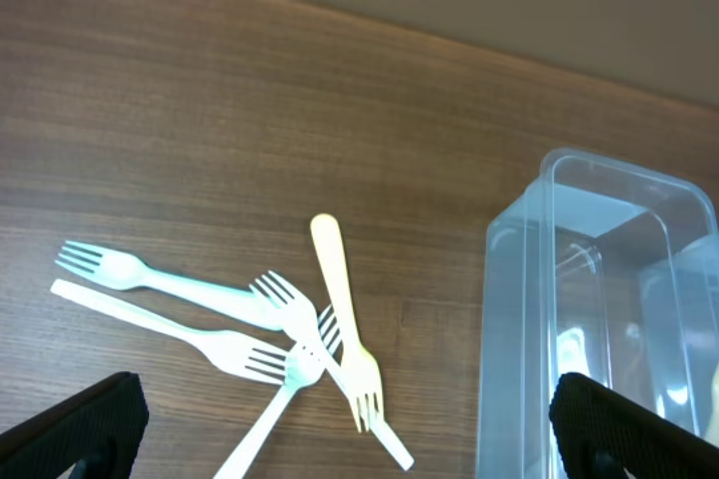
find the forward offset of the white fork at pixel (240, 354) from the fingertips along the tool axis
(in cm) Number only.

15.8

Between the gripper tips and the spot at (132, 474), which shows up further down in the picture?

the spot at (132, 474)

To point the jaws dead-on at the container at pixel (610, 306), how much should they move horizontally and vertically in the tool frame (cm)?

22.4 to the right, then 14.2 down

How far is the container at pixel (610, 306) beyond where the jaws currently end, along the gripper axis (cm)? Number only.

23.8

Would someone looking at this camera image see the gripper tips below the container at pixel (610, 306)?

yes

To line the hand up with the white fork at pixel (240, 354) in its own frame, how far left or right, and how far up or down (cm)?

7.5 to the left, then 12.7 down

